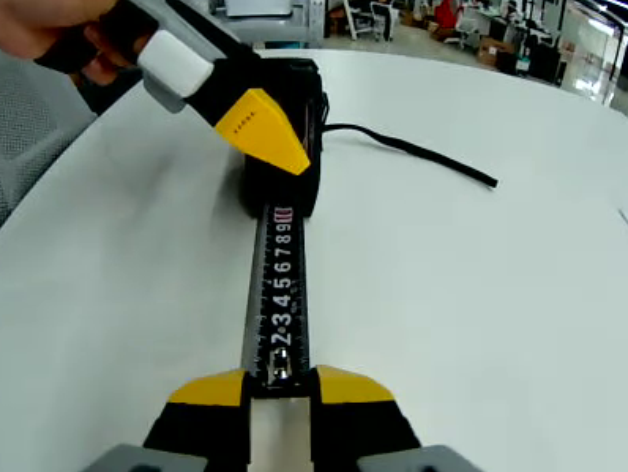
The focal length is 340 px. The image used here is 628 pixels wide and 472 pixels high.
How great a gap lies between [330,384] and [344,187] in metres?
0.163

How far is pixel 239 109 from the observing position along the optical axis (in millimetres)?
143

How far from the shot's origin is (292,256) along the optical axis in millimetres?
163

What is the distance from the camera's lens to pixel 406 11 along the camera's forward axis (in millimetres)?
4531

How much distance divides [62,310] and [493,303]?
0.787 feet

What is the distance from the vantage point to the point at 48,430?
0.314 feet

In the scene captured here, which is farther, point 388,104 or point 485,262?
point 388,104

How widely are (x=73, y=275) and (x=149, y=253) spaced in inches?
2.03

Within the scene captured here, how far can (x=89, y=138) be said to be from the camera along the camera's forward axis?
11.08 inches

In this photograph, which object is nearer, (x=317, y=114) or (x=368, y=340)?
(x=368, y=340)

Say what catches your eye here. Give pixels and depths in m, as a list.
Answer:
- case (284, 190): 0.188 m

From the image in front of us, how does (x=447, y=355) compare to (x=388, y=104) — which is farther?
(x=388, y=104)

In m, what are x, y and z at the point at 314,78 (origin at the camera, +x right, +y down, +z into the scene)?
(0.002, -0.089, 0.173)

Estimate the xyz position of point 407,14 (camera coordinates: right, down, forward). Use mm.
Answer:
(1669, -3649, 4546)

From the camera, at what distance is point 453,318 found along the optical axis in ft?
0.529

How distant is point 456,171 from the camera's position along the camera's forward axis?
0.859 ft

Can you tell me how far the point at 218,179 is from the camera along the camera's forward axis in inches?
9.21

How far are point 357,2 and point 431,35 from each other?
4.916ft
